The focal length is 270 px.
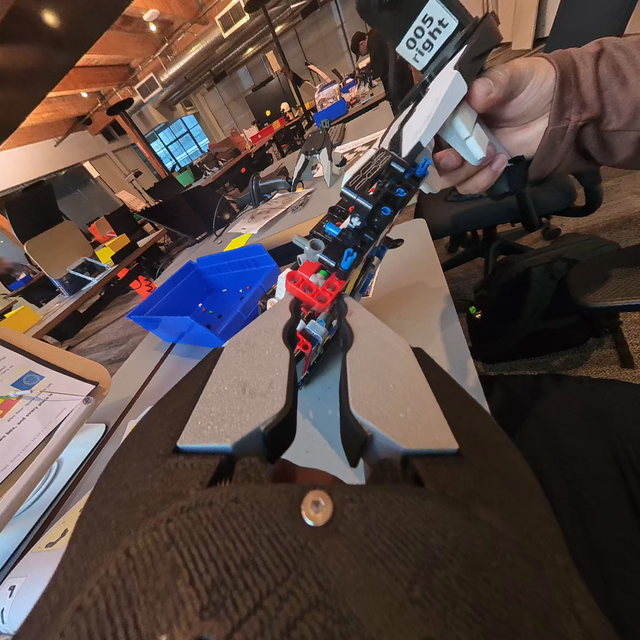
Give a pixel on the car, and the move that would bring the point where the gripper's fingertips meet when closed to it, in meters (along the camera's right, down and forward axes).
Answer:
[360,214], offset (0.021, -0.038, -0.016)

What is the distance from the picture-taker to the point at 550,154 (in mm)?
233

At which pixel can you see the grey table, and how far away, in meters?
[408,305], 0.378 meters

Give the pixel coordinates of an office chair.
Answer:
(519, 201)

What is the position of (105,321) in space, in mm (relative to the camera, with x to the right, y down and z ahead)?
(-2814, 15, 3528)

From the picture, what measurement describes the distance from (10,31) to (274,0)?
3.91 m

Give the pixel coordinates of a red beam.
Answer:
(313, 285)

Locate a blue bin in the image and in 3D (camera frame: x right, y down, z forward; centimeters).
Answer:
(207, 301), at (-30.2, -5.0, 72.4)

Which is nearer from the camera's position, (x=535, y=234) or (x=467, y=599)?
(x=467, y=599)

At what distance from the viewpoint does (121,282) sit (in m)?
1.80

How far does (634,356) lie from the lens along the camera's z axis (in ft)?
2.61

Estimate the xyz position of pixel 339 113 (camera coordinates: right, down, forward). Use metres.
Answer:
(0.163, -1.719, 2.239)

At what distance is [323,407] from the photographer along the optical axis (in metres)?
0.32

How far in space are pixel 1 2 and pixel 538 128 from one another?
5.51 metres

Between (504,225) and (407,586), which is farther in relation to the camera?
(504,225)

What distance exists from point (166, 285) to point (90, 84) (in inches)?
275.22

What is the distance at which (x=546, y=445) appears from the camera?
0.27 metres

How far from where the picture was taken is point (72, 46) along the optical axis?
315.9cm

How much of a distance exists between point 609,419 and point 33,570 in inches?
23.98

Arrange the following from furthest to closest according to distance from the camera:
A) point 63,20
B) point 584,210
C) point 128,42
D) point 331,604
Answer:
point 128,42
point 63,20
point 584,210
point 331,604

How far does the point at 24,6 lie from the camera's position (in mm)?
2971

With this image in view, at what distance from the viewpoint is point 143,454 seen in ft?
0.20
